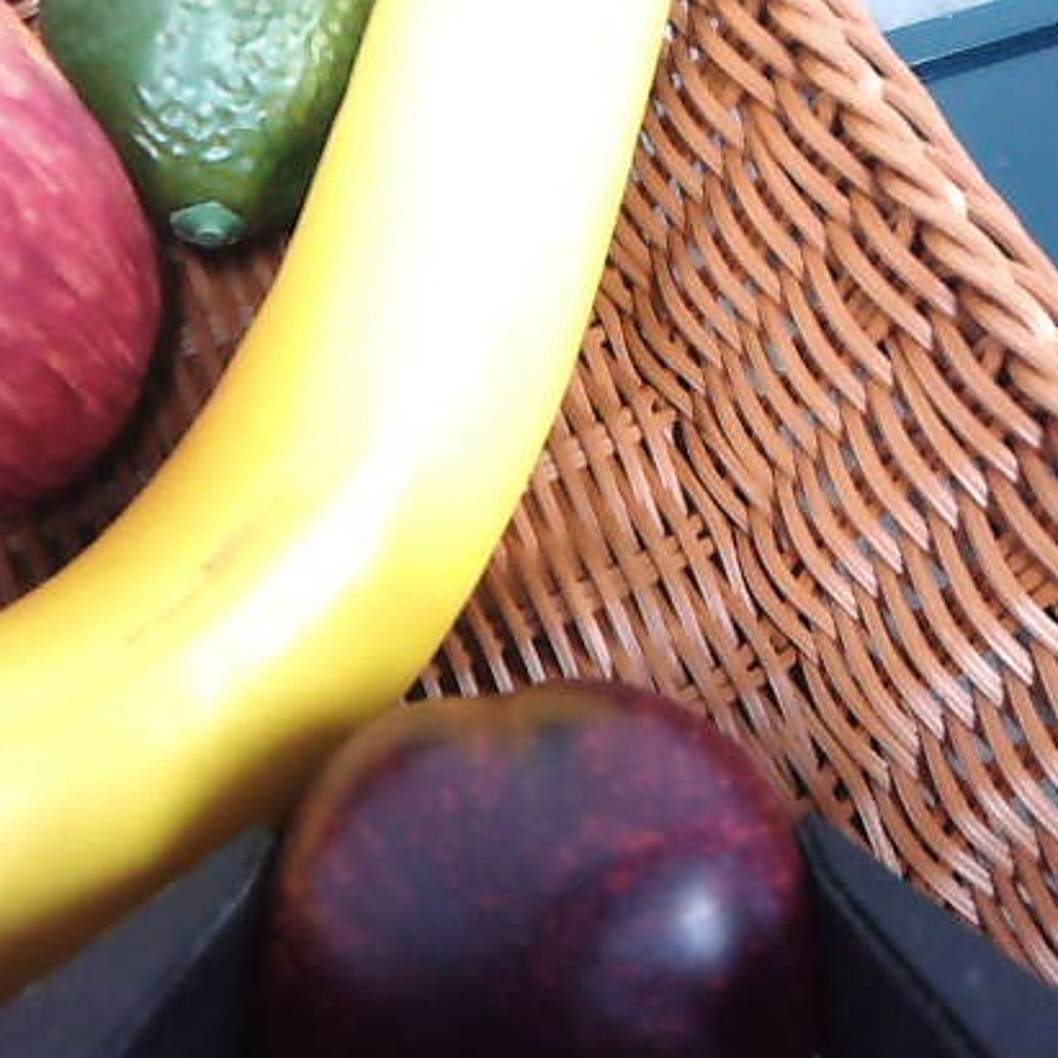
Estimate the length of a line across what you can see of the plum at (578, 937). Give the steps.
True size: about 4.9 cm
Edges: (269, 937), (814, 937)
Apparent size = 814 - 269 = 545 px
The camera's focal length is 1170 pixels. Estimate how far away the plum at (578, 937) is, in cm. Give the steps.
Depth = focal length * true size / apparent size = 1170 * 4.9 / 545 = 10.5 cm
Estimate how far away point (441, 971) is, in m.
0.10
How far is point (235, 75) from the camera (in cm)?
16.4
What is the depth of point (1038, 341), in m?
0.14
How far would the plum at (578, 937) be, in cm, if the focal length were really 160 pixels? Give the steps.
Depth = focal length * true size / apparent size = 160 * 4.9 / 545 = 1.4 cm
